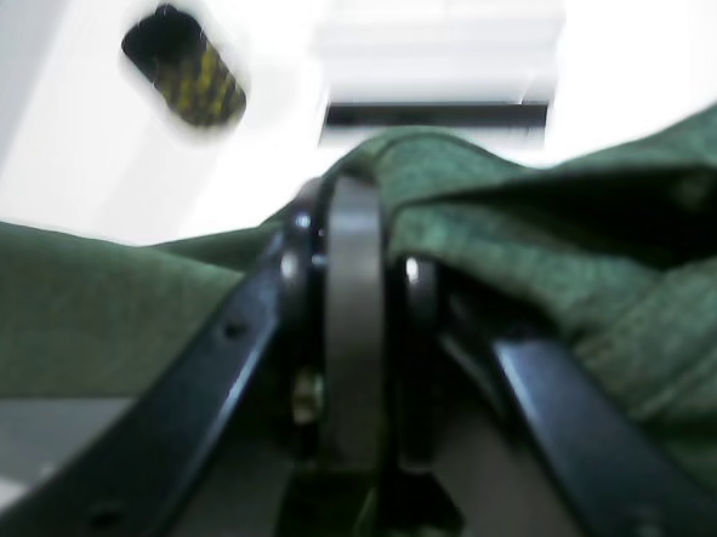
which is deeper point column 368, row 312 or point column 437, row 125
point column 437, row 125
Which one is more distant from the lens: point column 78, row 97 or point column 533, row 119?
point column 78, row 97
Point column 362, row 74 — depth?
approx. 63 cm
Point column 216, row 69 is less than 83 cm from camera, true?
yes
Depth estimate for point column 360, row 434, please.
approx. 10 cm
